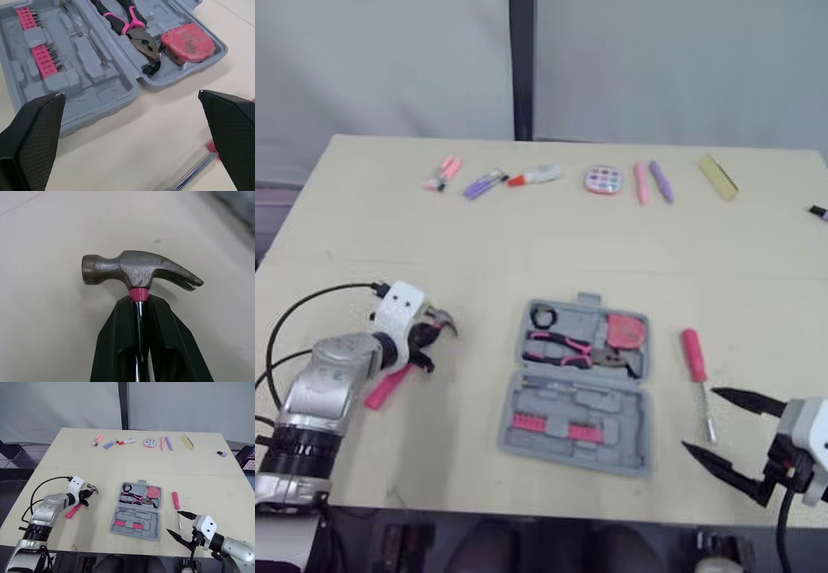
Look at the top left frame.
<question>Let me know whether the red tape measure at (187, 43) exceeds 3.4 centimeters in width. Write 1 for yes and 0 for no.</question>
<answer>1</answer>
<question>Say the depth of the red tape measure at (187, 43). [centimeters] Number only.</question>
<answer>24.0</answer>
